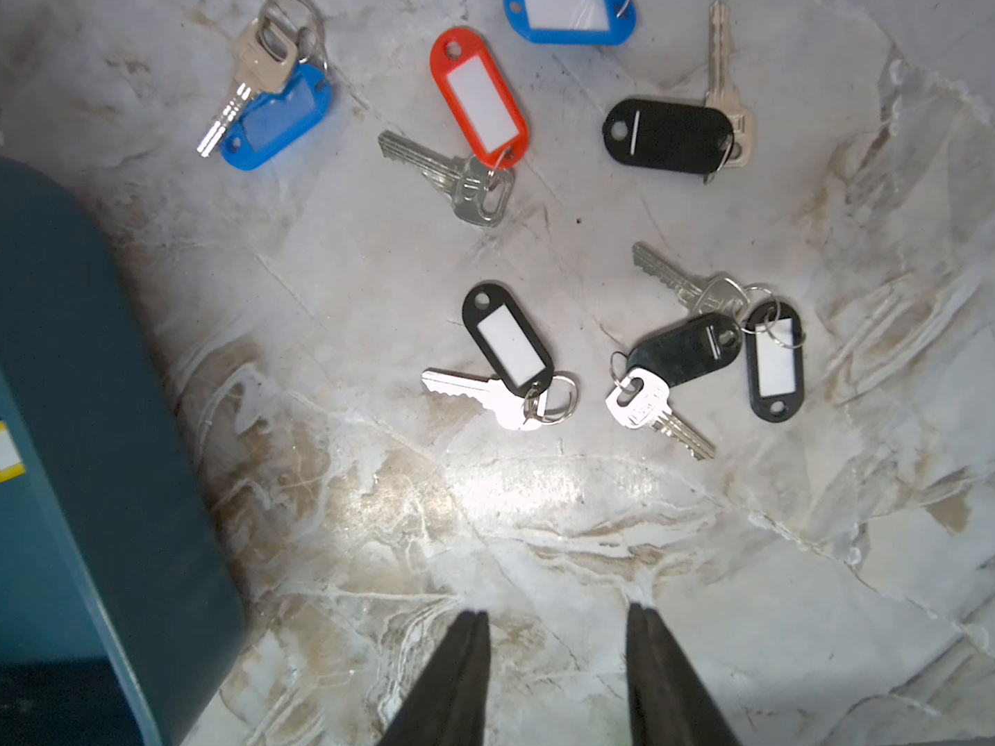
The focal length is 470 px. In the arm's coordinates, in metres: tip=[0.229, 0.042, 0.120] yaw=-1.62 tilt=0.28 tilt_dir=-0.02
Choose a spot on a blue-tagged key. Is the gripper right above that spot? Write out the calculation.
Blue-tagged key: at (576, 10)
Spot straight below the gripper: (566, 445)
Gap right in the image ≈ 0.004 m
Gap up in the image ≈ 0.150 m
Image right, in the arm's axes = (cos(yaw), sin(yaw)) = (cos(-1.62), sin(-1.62)) = (-0.049, -0.999)
Image up, in the arm's axes = (-sin(yaw), cos(yaw)) = (0.999, -0.049)
Move = gap right * image right + gap up * image up = 0.004 * (-0.049, -0.999) + 0.150 * (0.999, -0.049) = (0.150, -0.011) m
Goal = tip + move = (0.229, 0.042) + (0.150, -0.011) = (0.379, 0.031) m
Distance to move = sqrt(0.150^2 + (-0.011)^2) = 0.150 m
Lined up (within 0.02 m)? 0.150 >= 0.02, so no
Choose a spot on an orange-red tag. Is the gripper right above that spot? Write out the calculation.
Orange-red tag: at (469, 82)
Spot straight below the gripper: (566, 445)
Gap right in the image ≈ -0.036 m
Gap up in the image ≈ 0.132 m
Image right, in the arm's axes = (cos(yaw), sin(yaw)) = (cos(-1.62), sin(-1.62)) = (-0.049, -0.999)
Image up, in the arm's axes = (-sin(yaw), cos(yaw)) = (0.999, -0.049)
Move = gap right * image right + gap up * image up = -0.036 * (-0.049, -0.999) + 0.132 * (0.999, -0.049) = (0.134, 0.029) m
Goal = tip + move = (0.229, 0.042) + (0.134, 0.029) = (0.363, 0.071) m
Distance to move = sqrt(0.134^2 + 0.029^2) = 0.137 m
Lined up (within 0.02 m)? 0.137 >= 0.02, so no
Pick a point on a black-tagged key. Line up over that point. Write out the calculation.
Black-tagged key: at (655, 134)
Spot straight below the gripper: (566, 445)
Gap right in the image ≈ 0.032 m
Gap up in the image ≈ 0.116 m
Image right, in the arm's axes = (cos(yaw), sin(yaw)) = (cos(-1.62), sin(-1.62)) = (-0.049, -0.999)
Image up, in the arm's axes = (-sin(yaw), cos(yaw)) = (0.999, -0.049)
Move = gap right * image right + gap up * image up = 0.032 * (-0.049, -0.999) + 0.116 * (0.999, -0.049) = (0.114, -0.038) m
Goal = tip + move = (0.229, 0.042) + (0.114, -0.038) = (0.343, 0.004) m
Distance to move = sqrt(0.114^2 + (-0.038)^2) = 0.120 m
Lined up already (within 0.02 m)? 0.120 >= 0.02, so no
